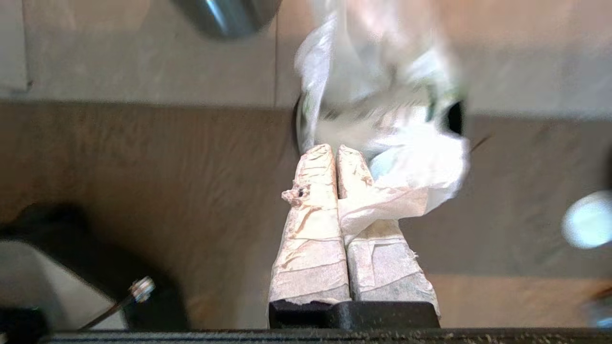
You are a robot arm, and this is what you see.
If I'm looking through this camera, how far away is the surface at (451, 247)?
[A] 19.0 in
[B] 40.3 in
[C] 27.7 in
C
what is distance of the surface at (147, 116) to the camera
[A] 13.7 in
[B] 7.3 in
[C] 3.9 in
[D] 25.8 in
D
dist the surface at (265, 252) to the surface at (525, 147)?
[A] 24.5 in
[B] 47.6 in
A
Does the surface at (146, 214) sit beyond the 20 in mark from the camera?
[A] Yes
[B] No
A
